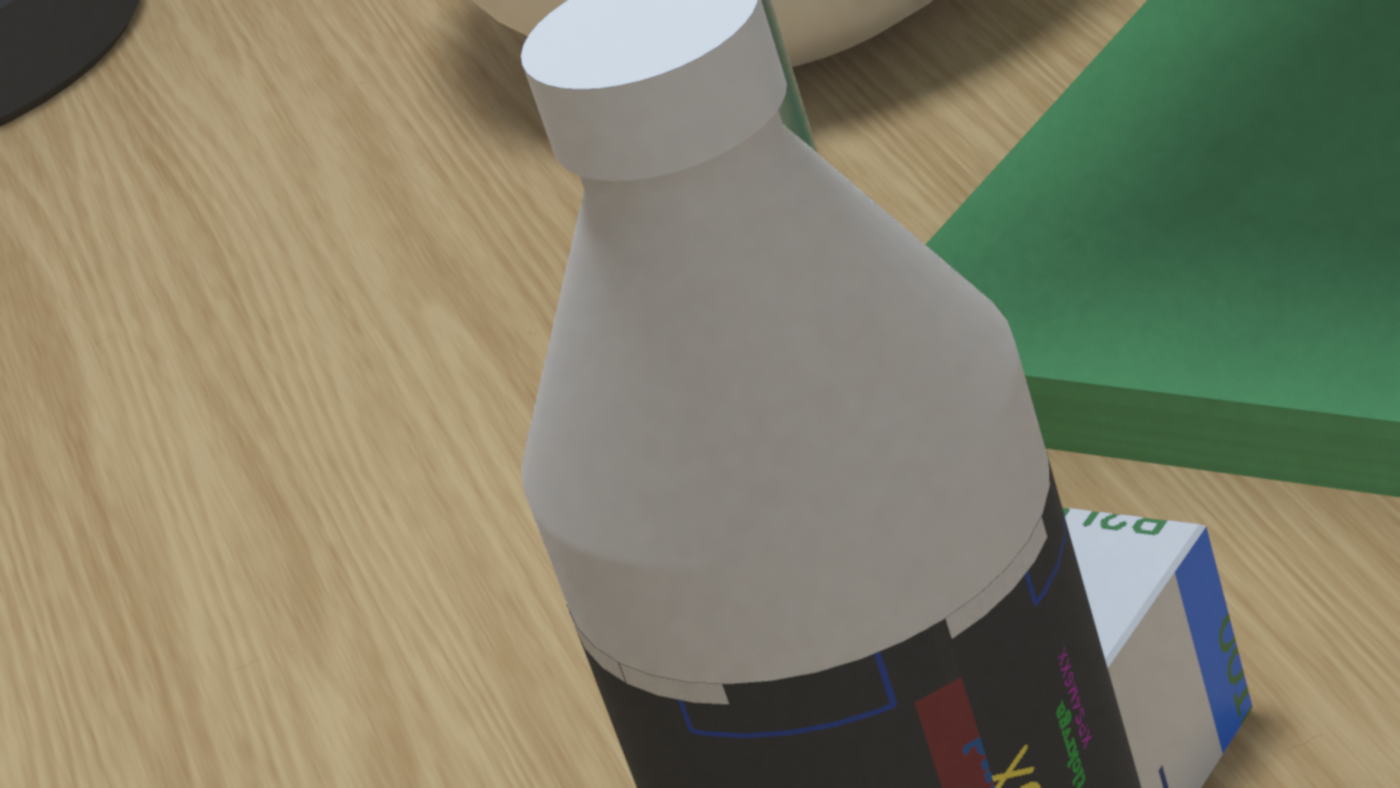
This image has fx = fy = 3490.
Operator: Which one is farther, camera-wise: the spot at pixel (x=1045, y=395) or the spot at pixel (x=737, y=708)? Tell me briefly.
Robot: the spot at pixel (x=1045, y=395)
Operator: Could you estimate how far the spot at pixel (x=1113, y=323) is from the camera? A rough figure will do. Tell me briefly.
Robot: The camera is 66 centimetres from the spot at pixel (x=1113, y=323).
Operator: Along the camera's viewing axis, how much farther is the spot at pixel (x=1055, y=451) than the spot at pixel (x=733, y=268)? A rough figure will do. Tell me briefly.
Robot: 24 centimetres behind.
Operator: In terms of depth, which comes first from the camera: the spot at pixel (x=811, y=777) or the spot at pixel (x=1136, y=618)? Tell me briefly.
Robot: The spot at pixel (x=811, y=777) is in front.
Operator: Measure the spot at pixel (x=1113, y=323) to the spot at pixel (x=1136, y=618), straight line. A rough figure will do. Tell me briefly.
Robot: Best guess: 12 centimetres.
Operator: What's the straight distance from the spot at pixel (x=1045, y=395) over to the spot at pixel (x=733, y=268)? A rough figure will do. Tell me briefly.
Robot: 24 centimetres
